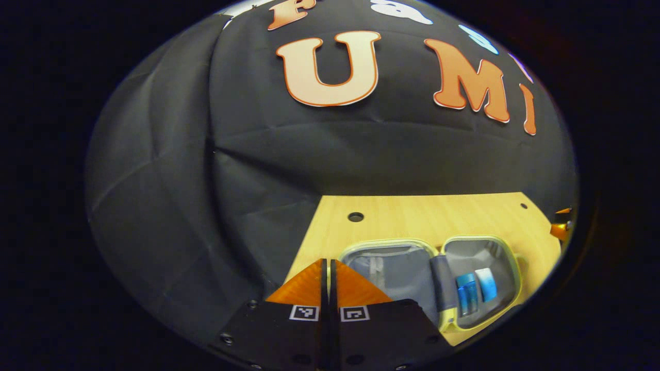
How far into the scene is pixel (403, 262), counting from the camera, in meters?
0.314
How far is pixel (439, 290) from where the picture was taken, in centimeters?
19.9
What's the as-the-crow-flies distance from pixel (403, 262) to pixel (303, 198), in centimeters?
47.9
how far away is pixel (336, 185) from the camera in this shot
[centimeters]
63.2
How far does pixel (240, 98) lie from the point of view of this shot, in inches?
17.2
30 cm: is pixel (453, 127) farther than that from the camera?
Yes.
